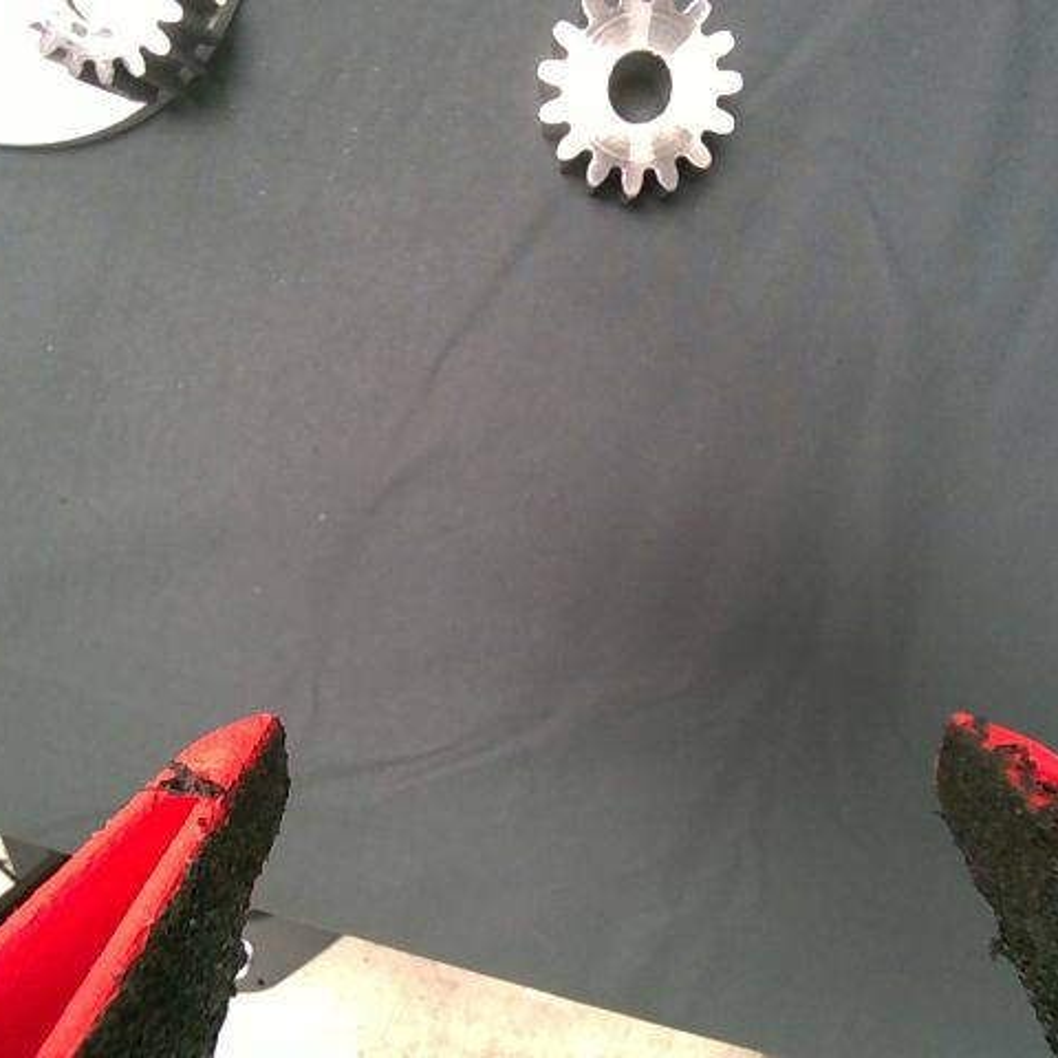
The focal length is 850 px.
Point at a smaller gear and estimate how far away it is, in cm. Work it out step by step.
Pixel: (144, 49)
Opposite edges: (40, 50), (212, 50)
Apparent size = 212 - 40 = 172 px
True size ≈ 4.3 cm
Distance = focal length × true size / apparent size = 850 × 4.3 / 172 = 21.2 cm
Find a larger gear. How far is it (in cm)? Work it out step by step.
Pixel: (629, 31)
Opposite edges: (549, 100), (719, 100)
Apparent size = 719 - 549 = 170 px
True size ≈ 4.2 cm
Distance = focal length × true size / apparent size = 850 × 4.2 / 170 = 21.0 cm
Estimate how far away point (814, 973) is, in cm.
31.6
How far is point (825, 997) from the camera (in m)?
0.319
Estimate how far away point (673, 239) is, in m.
0.245
